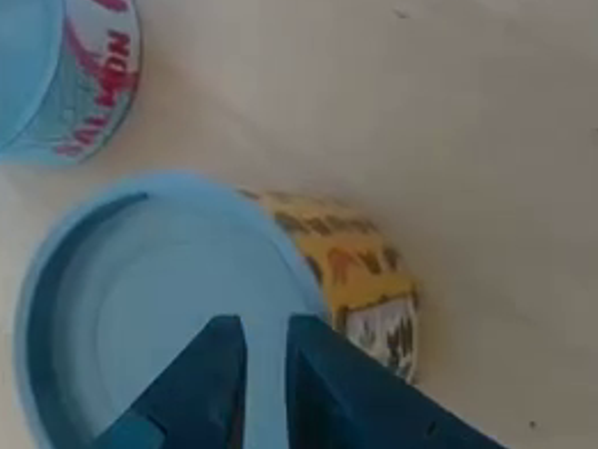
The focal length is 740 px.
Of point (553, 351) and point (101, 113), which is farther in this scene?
point (101, 113)

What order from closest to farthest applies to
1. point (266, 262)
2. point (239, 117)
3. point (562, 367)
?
1. point (266, 262)
2. point (562, 367)
3. point (239, 117)

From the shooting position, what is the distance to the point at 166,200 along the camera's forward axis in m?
0.131

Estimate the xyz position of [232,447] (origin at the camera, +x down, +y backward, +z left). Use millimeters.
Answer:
(21, -71, 7)

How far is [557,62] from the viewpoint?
15.8 cm

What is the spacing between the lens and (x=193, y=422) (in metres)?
0.070

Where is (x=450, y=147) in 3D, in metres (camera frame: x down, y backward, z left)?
(-0.017, -0.166, -0.032)

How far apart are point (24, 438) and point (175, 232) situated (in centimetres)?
11.5

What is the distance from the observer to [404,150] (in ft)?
0.557

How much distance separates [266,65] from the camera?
0.595ft

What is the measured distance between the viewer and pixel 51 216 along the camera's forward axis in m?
0.206

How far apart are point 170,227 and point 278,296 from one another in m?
0.024

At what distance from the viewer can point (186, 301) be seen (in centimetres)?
13.3

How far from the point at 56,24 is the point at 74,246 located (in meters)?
0.064

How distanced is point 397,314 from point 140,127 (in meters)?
0.087

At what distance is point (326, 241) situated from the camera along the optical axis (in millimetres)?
136

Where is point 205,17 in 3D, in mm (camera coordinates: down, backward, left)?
(-53, -188, 25)

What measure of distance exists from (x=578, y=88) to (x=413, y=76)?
3.3 centimetres

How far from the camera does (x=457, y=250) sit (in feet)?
0.543

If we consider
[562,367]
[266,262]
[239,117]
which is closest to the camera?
[266,262]

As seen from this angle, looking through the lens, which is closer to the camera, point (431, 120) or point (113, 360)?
point (113, 360)

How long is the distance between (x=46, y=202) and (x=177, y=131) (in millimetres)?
48
